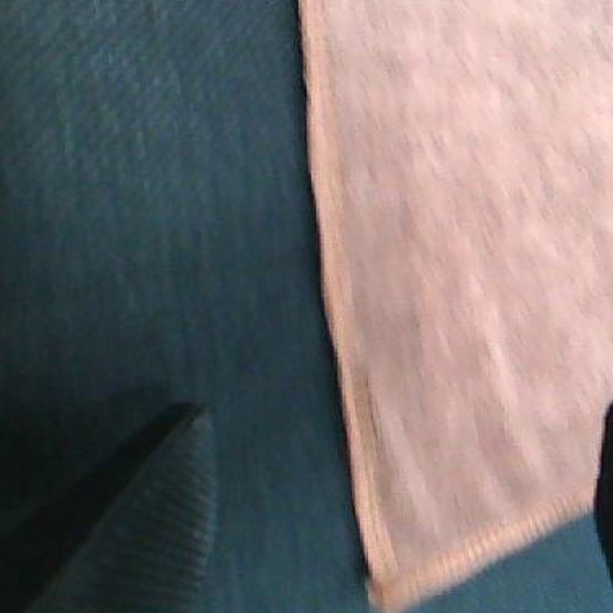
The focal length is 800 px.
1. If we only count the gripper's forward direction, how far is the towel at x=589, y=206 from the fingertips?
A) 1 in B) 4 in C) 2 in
B
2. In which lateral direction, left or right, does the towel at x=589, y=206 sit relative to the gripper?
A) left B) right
B
